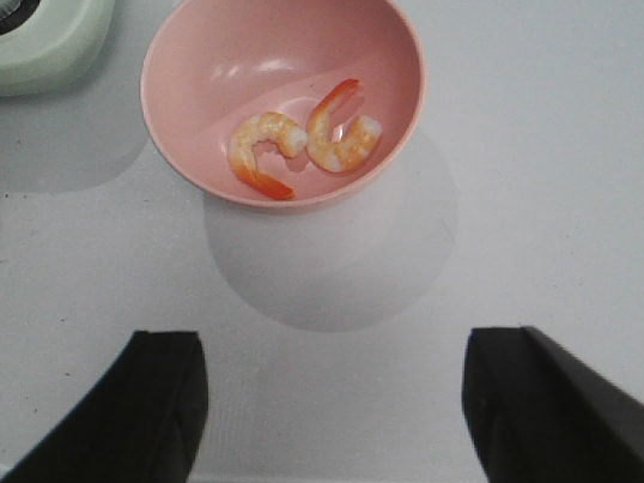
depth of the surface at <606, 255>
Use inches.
The depth is 12.0 in.
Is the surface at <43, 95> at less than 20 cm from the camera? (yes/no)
no
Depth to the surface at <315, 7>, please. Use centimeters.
Roughly 31.0 cm.
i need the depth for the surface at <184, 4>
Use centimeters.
Looks like 28.9 cm.
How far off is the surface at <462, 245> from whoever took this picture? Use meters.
Close to 0.309 m.
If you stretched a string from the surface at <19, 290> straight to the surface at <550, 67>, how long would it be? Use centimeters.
Best guess: 31.6 cm.
